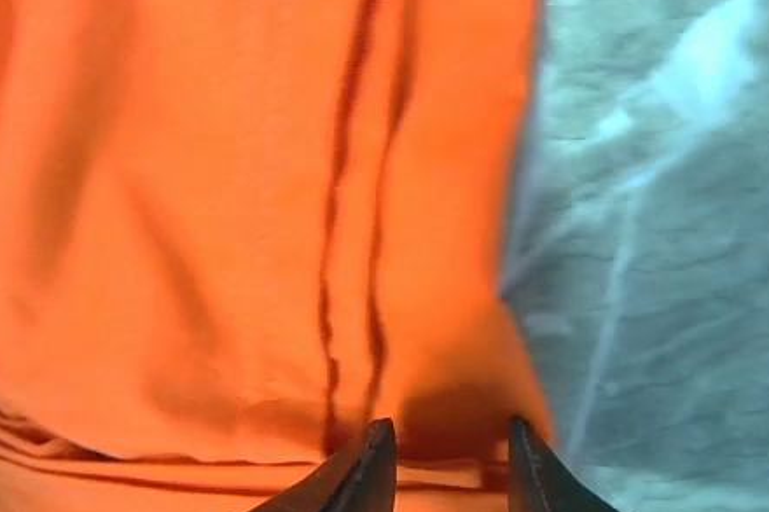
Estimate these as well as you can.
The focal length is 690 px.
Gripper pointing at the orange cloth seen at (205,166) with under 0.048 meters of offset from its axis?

no

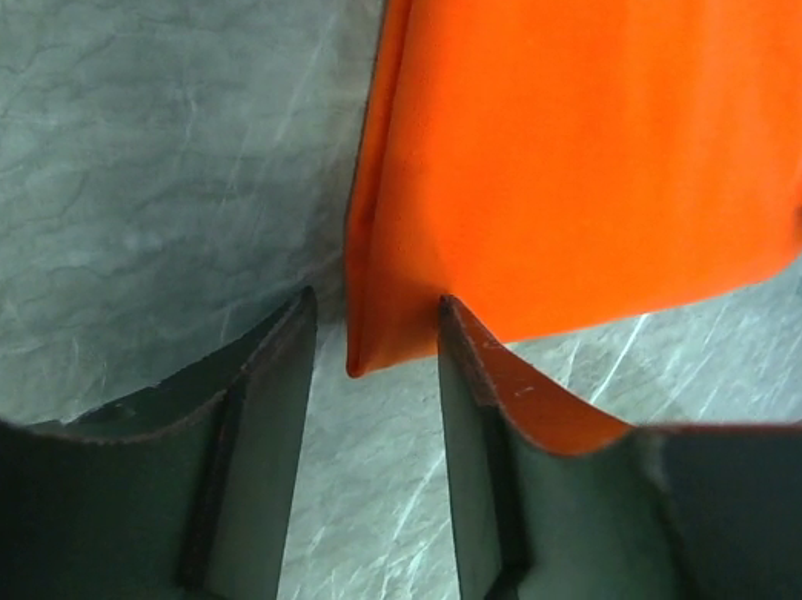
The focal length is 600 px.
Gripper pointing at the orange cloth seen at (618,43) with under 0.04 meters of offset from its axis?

no

